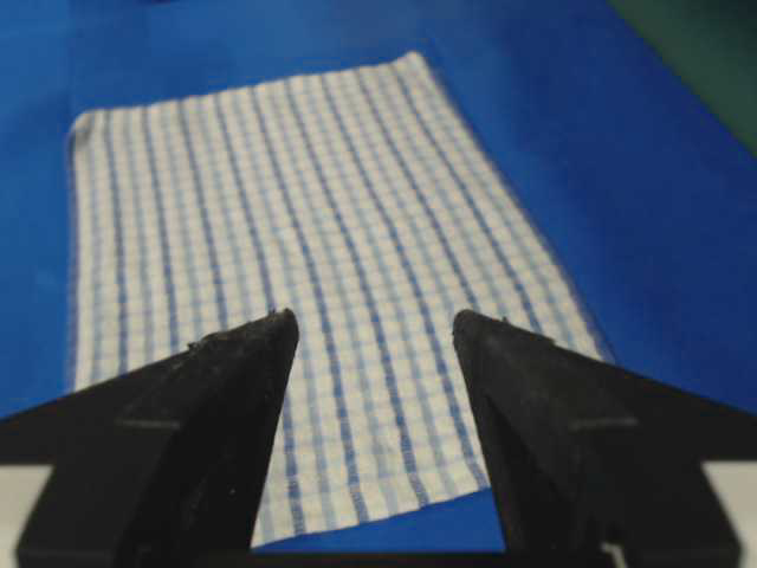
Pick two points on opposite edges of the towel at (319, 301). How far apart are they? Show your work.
Physical size ≈ 27.1 cm
Opposite edges: (76, 345), (553, 259)
Apparent size = √((553 - 76)² + (345 - 259)²) = 485 px
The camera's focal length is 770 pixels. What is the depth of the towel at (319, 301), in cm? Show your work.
Distance = focal length × physical size / apparent size = 770 × 27.1 / 485 = 43.0 cm
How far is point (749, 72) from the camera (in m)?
0.52
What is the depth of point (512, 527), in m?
0.12
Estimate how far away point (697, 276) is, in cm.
42.5
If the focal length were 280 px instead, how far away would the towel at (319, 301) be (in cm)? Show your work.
Distance = focal length × physical size / apparent size = 280 × 27.1 / 485 = 15.6 cm
